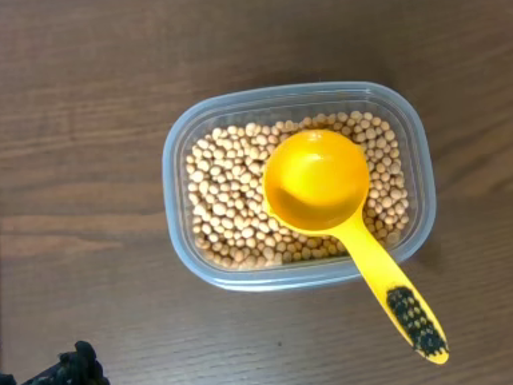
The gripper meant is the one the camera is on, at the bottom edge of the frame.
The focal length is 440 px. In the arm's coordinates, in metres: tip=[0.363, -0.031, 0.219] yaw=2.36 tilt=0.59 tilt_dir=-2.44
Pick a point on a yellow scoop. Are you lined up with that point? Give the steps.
Yellow scoop: at (317, 171)
Spot straight below the gripper: (291, 317)
Error right in the image ≈ 0.014 m
Error up in the image ≈ 0.092 m
Image right, in the arm's axes = (cos(yaw), sin(yaw)) = (cos(2.36), sin(2.36)) = (-0.710, 0.704)
Image up, in the arm's axes = (-sin(yaw), cos(yaw)) = (-0.704, -0.710)
Move = error right × image right + error up × image up = 0.014 × (-0.710, 0.704) + 0.092 × (-0.704, -0.710) = (-0.075, -0.055) m
Goal = tip + move = (0.363, -0.031) + (-0.075, -0.055) = (0.288, -0.086) m
Distance to move = √((-0.075)² + (-0.055)²) = 0.093 m
Lined up (within 0.02 m)? 0.093 ≥ 0.02, so no
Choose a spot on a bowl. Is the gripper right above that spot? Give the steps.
Bowl: at (278, 103)
Spot straight below the gripper: (291, 317)
Error right in the image ≈ -0.011 m
Error up in the image ≈ 0.133 m
Image right, in the arm's axes = (cos(yaw), sin(yaw)) = (cos(2.36), sin(2.36)) = (-0.710, 0.704)
Image up, in the arm's axes = (-sin(yaw), cos(yaw)) = (-0.704, -0.710)
Move = error right × image right + error up × image up = -0.011 × (-0.710, 0.704) + 0.133 × (-0.704, -0.710) = (-0.086, -0.102) m
Goal = tip + move = (0.363, -0.031) + (-0.086, -0.102) = (0.277, -0.133) m
Distance to move = √((-0.086)² + (-0.102)²) = 0.133 m
Lined up (within 0.02 m)? 0.133 ≥ 0.02, so no
